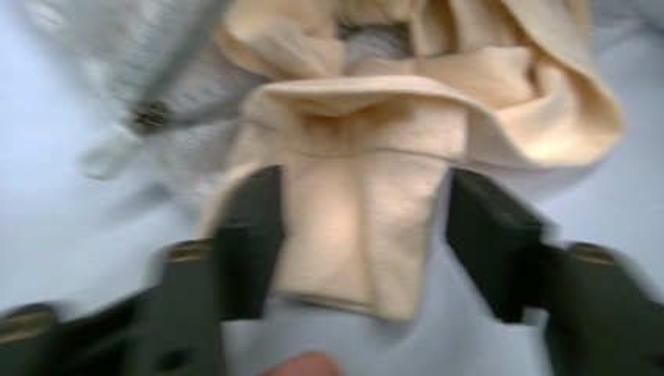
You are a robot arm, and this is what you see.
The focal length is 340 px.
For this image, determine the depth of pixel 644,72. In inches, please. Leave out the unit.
7.3
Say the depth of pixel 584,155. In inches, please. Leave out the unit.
5.7
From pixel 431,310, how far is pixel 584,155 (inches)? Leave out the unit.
3.7
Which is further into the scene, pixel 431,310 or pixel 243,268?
pixel 431,310
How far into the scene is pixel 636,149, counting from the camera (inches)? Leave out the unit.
6.5
